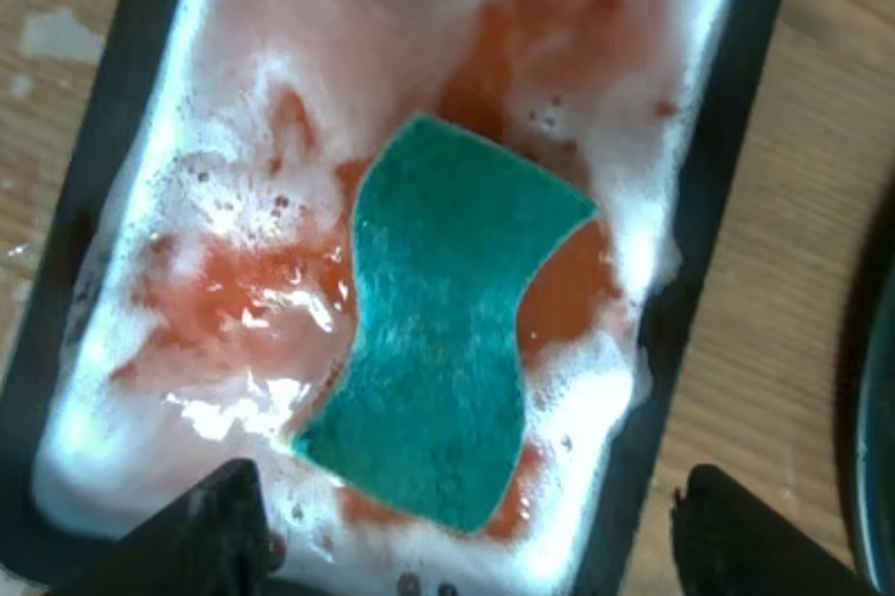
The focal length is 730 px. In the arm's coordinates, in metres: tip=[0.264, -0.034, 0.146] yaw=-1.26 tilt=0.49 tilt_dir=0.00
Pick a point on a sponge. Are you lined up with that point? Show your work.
Sponge: pixel (431, 343)
Where the gripper would land: (400, 358)
Gap right in the picture ≈ 0.009 m
Gap up in the picture ≈ 0.005 m
Picture right, in the arm's axes = (cos(yaw), sin(yaw)) = (cos(-1.26), sin(-1.26)) = (0.306, -0.952)
Picture up, in the arm's axes = (-sin(yaw), cos(yaw)) = (0.952, 0.306)
Move = gap right × picture right + gap up × picture up = 0.009 × (0.306, -0.952) + 0.005 × (0.952, 0.306) = (0.008, -0.007) m
Goal = tip + move = (0.264, -0.034) + (0.008, -0.007) = (0.272, -0.041) m
Distance to move = √(0.008² + (-0.007)²) = 0.011 m
Lined up (within 0.02 m)? 0.011 < 0.02, so yes
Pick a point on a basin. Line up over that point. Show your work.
Basin: pixel (108, 175)
Where the gripper would land: (400, 358)
Gap right in the picture ≈ -0.089 m
Gap up in the picture ≈ 0.054 m
Picture right, in the arm's axes = (cos(yaw), sin(yaw)) = (cos(-1.26), sin(-1.26)) = (0.306, -0.952)
Picture up, in the arm's axes = (-sin(yaw), cos(yaw)) = (0.952, 0.306)
Move = gap right × picture right + gap up × picture up = -0.089 × (0.306, -0.952) + 0.054 × (0.952, 0.306) = (0.024, 0.101) m
Goal = tip + move = (0.264, -0.034) + (0.024, 0.101) = (0.288, 0.067) m
Distance to move = √(0.024² + 0.101²) = 0.104 m
Lined up before the move (within 0.02 m)? 0.104 ≥ 0.02, so no
